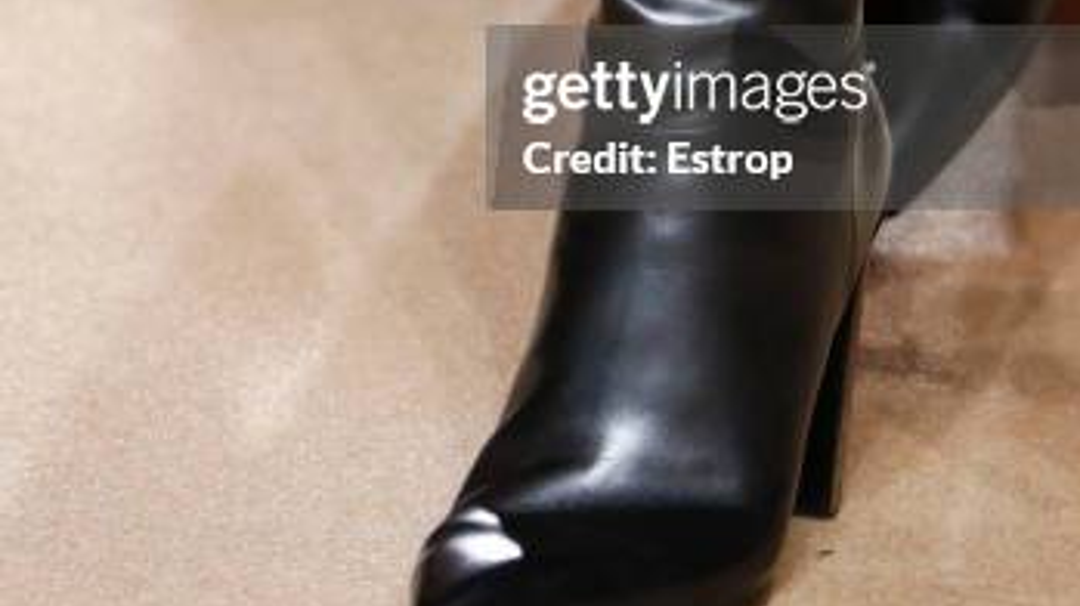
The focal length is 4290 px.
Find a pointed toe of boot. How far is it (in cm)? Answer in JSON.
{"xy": [574, 588], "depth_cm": 134.5}
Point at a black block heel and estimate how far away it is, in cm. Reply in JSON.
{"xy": [830, 418], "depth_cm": 143.5}
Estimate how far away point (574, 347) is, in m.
1.40
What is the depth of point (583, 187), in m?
1.43
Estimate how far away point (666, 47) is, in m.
1.42
